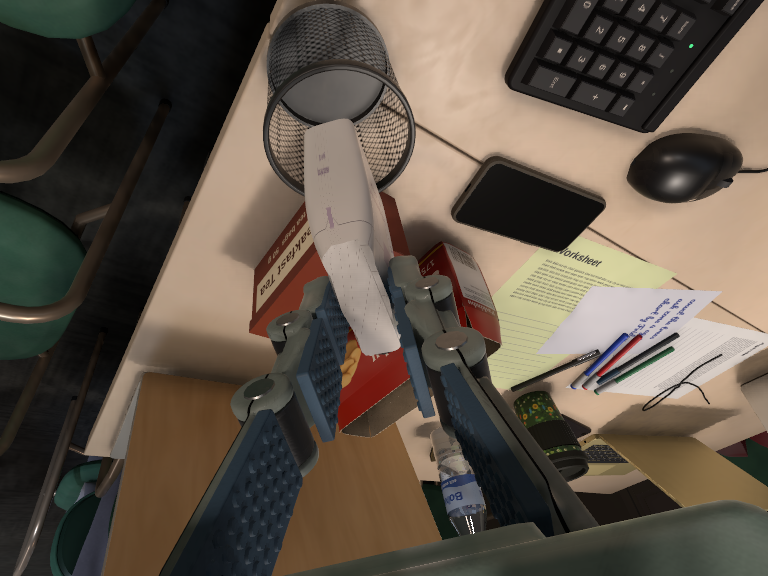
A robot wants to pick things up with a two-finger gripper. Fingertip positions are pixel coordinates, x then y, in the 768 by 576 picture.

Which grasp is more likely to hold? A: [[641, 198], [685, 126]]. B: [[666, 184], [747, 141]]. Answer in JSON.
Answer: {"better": "A", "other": "finger_hits_object"}

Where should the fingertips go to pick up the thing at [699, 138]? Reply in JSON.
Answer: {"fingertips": [[646, 200], [695, 123]]}

